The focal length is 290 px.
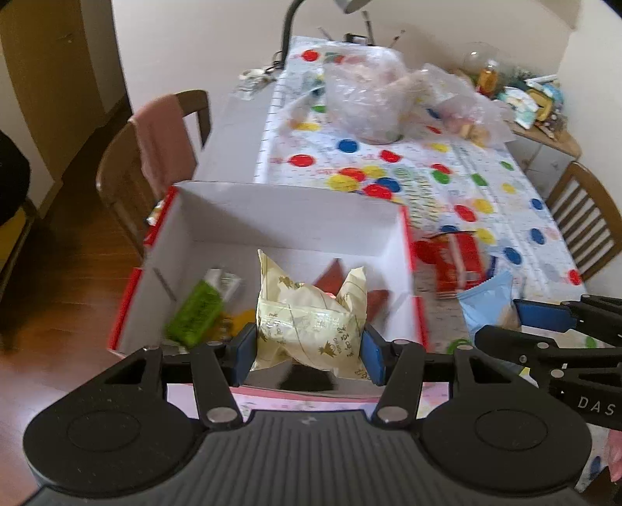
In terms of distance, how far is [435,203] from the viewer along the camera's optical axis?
46.7 cm

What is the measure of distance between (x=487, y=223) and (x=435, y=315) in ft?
0.775

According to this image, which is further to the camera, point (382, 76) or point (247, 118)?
point (247, 118)

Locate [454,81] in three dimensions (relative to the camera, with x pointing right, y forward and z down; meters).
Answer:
(0.318, 0.486, -0.387)

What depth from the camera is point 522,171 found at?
837 mm

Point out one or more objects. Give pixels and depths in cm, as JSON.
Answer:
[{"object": "cream snack packet", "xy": [311, 318], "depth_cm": 12.4}, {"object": "green packet", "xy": [194, 311], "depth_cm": 30.3}, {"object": "blue packet", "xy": [485, 299], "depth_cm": 16.9}]

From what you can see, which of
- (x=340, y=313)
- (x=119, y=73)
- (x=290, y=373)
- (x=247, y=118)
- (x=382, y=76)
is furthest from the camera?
(x=119, y=73)

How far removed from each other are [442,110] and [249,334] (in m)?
0.774

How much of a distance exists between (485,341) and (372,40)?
2.476 feet

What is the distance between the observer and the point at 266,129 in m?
0.550

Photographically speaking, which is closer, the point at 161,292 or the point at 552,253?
the point at 161,292

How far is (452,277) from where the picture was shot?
359mm

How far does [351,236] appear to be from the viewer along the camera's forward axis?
0.360m

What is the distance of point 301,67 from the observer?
2.258 feet

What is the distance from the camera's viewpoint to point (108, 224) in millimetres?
1275

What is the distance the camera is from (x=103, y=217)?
129.8 cm

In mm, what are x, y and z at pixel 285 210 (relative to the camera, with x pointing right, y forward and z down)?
(-25, 333, -56)

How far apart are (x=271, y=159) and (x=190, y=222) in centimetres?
20.6
